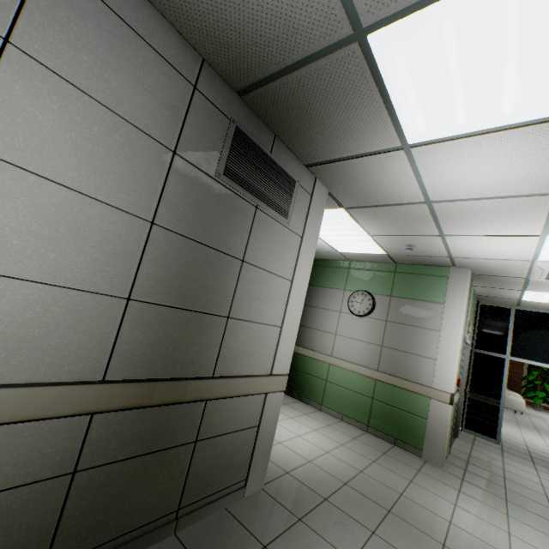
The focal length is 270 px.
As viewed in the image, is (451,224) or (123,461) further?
(451,224)

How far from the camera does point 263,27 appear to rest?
1.56 metres

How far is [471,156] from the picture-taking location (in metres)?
2.17

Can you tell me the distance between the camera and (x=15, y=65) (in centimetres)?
120

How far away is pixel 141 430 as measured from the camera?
1786 millimetres

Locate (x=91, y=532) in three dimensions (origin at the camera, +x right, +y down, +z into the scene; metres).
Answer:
(-1.07, 1.51, 1.61)

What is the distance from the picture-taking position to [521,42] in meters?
1.34

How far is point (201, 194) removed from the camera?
1.96 m

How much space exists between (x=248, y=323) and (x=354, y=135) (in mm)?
1822

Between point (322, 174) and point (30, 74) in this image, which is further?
point (322, 174)

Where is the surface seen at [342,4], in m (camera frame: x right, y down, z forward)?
(0.34, -1.35, 1.37)

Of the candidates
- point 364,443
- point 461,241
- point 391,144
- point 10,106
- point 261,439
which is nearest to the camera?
point 10,106

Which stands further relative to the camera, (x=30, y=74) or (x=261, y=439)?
(x=261, y=439)

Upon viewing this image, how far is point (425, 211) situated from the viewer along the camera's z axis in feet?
10.5

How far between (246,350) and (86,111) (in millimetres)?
1984

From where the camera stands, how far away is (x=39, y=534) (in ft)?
4.65

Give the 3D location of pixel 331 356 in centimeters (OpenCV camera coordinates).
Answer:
(122, 175, 588)

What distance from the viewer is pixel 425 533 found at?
2.69 m

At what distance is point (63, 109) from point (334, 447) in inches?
190

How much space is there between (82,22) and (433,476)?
5.90 metres

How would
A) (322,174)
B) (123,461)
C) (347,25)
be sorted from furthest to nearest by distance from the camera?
(322,174) → (123,461) → (347,25)

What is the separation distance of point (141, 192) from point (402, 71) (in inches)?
67.2

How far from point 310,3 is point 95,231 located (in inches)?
63.7
